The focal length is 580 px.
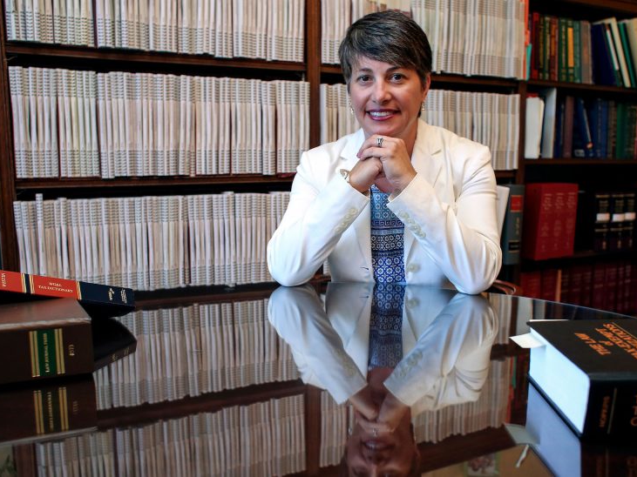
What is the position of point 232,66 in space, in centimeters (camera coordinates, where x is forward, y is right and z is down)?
(244, -36, -73)

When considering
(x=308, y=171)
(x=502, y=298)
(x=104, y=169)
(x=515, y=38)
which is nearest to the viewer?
(x=502, y=298)

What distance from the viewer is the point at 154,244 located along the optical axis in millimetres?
2305

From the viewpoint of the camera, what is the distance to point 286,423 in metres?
0.74

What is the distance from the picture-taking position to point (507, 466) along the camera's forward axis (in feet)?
2.00

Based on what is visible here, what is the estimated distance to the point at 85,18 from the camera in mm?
2099

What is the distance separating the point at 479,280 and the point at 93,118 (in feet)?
4.99

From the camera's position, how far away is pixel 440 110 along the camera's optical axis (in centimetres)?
280

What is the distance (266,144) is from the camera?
2470mm

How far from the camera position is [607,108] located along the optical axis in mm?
3419

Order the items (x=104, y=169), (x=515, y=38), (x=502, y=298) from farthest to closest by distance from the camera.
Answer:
1. (x=515, y=38)
2. (x=104, y=169)
3. (x=502, y=298)

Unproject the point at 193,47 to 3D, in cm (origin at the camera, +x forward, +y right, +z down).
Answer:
(230, -50, -76)

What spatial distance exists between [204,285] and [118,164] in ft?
1.95

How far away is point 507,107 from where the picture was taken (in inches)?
119

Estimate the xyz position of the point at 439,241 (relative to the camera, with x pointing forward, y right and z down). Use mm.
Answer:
(1469, 306, 8)

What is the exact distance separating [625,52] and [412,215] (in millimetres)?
2655

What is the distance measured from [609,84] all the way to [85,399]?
11.2 feet

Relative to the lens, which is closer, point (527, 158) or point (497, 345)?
point (497, 345)

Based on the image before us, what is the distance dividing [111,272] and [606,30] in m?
2.97

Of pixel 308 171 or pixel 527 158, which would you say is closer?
pixel 308 171

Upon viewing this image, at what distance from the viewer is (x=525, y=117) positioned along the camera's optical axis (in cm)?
310

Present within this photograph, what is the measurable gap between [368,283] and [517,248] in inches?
65.2

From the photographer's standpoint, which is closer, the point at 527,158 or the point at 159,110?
the point at 159,110
